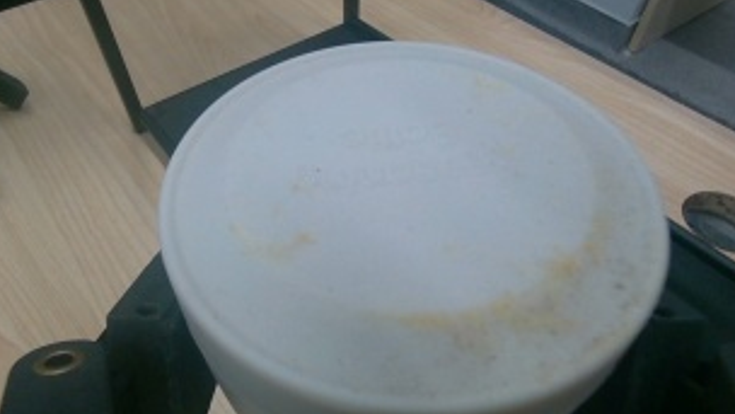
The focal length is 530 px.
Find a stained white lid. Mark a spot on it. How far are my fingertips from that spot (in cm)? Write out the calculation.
Where the fingertips would meet: at (371, 263), depth ~ 11.2 cm
Stained white lid: at (412, 223), depth ~ 6.4 cm
Forward = object depth - fingertip depth = 6.4 - 11.2 = -4.8 cm
Right of the fingertips ~ 0.1 cm
Down from the fingertips ~ -0.8 cm
Distance = sqrt(forward**2 + right**2 + down**2) = sqrt((-4.8)**2 + 0.1**2 + (-0.8)**2) = 4.9 cm
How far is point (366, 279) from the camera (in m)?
0.059
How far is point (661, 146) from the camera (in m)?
0.352
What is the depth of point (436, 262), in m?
0.061
